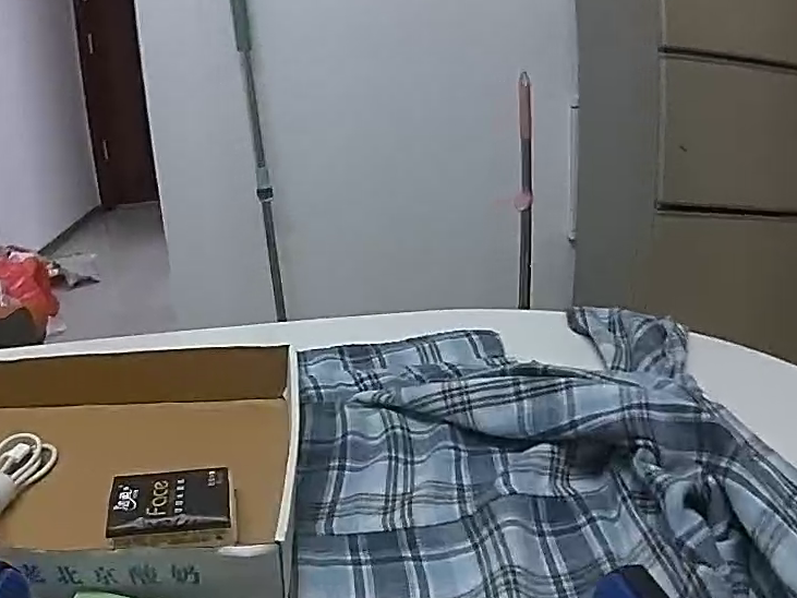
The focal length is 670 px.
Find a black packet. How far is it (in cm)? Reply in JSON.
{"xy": [170, 509], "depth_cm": 32.3}
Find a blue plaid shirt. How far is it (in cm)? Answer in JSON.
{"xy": [528, 574], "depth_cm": 28.5}
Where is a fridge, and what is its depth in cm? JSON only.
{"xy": [746, 7], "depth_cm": 74.7}
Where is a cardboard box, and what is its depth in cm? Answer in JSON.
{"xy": [81, 454], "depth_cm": 40.5}
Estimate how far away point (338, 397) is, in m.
0.452
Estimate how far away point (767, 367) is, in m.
0.444
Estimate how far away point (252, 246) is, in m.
1.513
